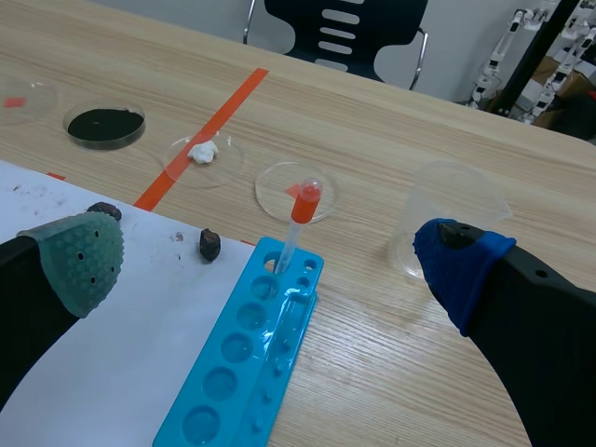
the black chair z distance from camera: 109.8 centimeters.
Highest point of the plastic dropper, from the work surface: 15.8 centimeters.
